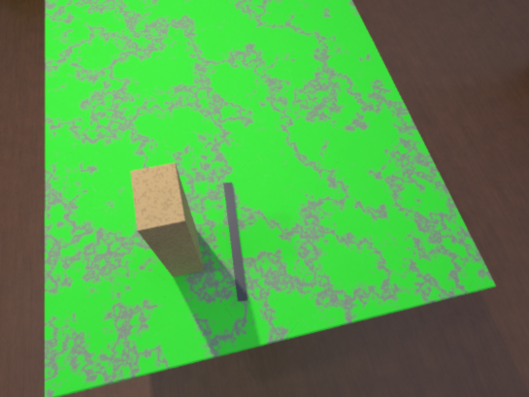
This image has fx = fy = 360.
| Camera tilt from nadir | 25° |
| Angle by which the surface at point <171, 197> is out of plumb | 90° |
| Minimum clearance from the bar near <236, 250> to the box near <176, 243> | 5 cm |
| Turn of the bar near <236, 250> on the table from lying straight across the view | 81° |
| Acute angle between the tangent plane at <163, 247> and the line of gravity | 0° |
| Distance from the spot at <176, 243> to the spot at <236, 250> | 18 cm |
